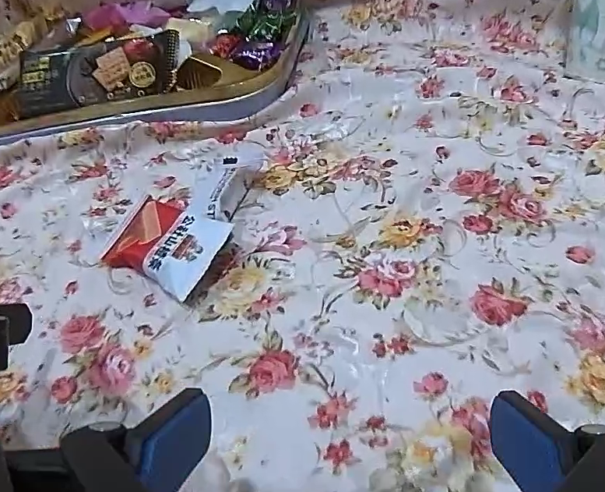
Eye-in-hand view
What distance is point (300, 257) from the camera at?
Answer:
30.4 cm
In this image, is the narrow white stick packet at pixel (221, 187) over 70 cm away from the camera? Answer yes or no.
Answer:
no
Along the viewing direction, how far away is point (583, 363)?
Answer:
22.7 cm
